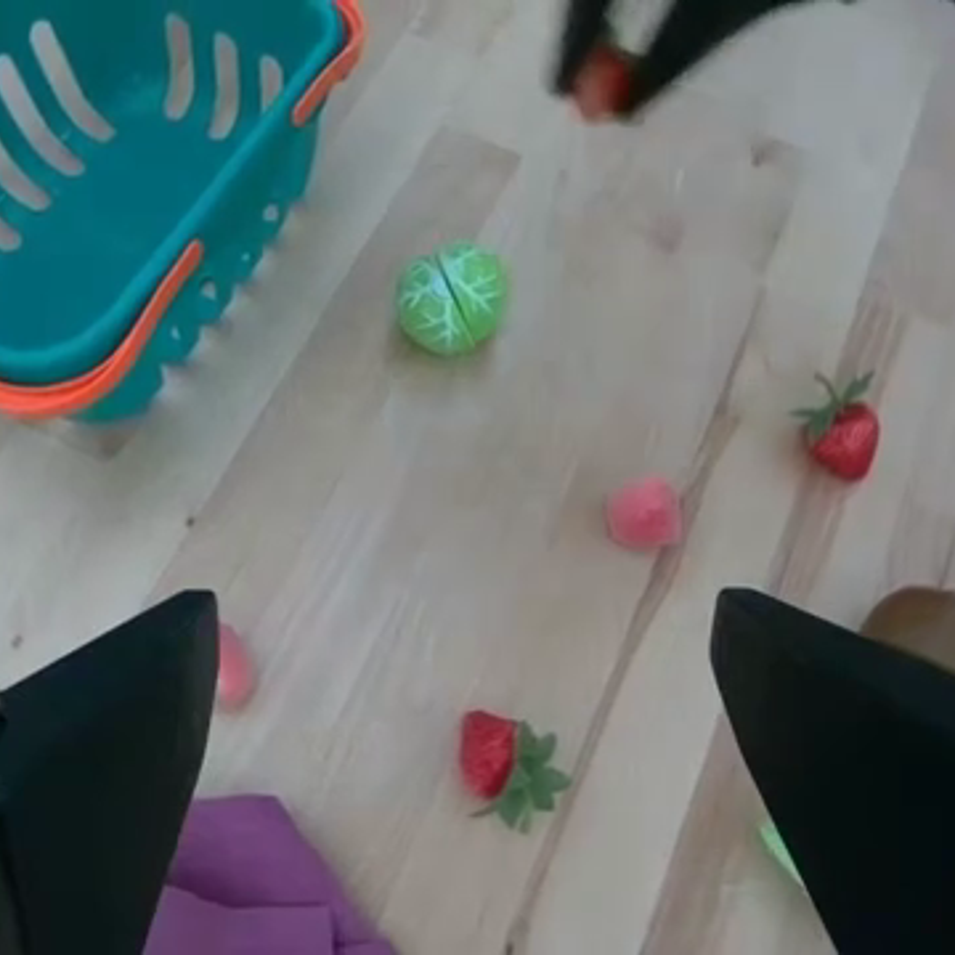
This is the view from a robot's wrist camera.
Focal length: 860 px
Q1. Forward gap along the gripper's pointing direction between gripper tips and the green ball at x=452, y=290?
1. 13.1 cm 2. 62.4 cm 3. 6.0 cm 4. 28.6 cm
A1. 4.

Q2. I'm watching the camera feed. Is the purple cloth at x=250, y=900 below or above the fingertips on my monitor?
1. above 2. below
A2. 2.

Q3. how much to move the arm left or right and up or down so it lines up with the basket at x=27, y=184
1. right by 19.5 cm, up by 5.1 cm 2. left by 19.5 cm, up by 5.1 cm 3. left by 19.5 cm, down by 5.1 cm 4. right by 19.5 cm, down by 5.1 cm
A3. 2.

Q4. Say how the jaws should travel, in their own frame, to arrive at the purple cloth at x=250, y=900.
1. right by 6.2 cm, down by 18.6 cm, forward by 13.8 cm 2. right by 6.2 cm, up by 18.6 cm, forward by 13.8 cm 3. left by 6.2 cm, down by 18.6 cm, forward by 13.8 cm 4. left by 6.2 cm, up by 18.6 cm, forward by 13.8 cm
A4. 3.

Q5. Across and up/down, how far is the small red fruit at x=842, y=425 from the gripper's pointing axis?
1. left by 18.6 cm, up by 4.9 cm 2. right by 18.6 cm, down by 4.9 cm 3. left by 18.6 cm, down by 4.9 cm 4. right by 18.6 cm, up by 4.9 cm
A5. 2.

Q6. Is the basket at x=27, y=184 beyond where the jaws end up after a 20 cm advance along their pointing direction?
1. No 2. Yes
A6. 2.

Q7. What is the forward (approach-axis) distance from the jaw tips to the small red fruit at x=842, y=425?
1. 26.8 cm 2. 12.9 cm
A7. 1.

